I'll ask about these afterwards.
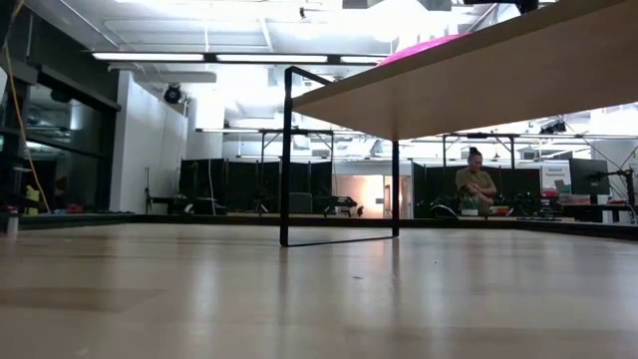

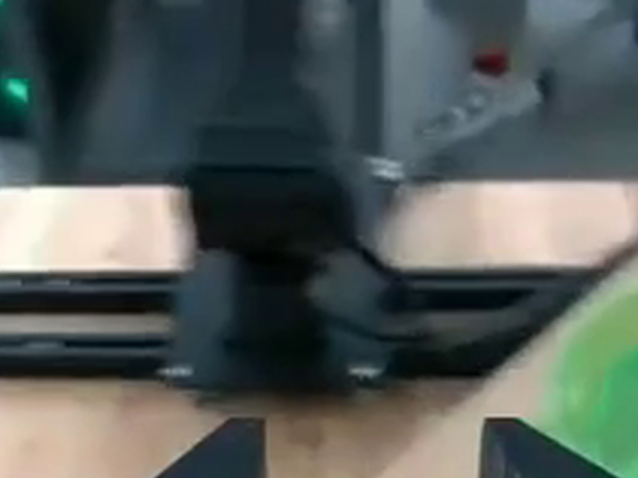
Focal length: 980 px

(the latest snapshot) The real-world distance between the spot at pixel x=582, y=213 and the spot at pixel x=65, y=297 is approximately 35 cm.
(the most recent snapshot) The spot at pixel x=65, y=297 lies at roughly 61 cm from the camera.
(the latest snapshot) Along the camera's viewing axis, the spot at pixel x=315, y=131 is 49 cm out.
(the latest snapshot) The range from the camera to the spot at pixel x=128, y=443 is 54 cm.
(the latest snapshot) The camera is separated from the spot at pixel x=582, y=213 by 68 cm.
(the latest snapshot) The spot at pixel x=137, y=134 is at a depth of 208 cm.
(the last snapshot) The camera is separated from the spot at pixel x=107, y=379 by 58 cm.
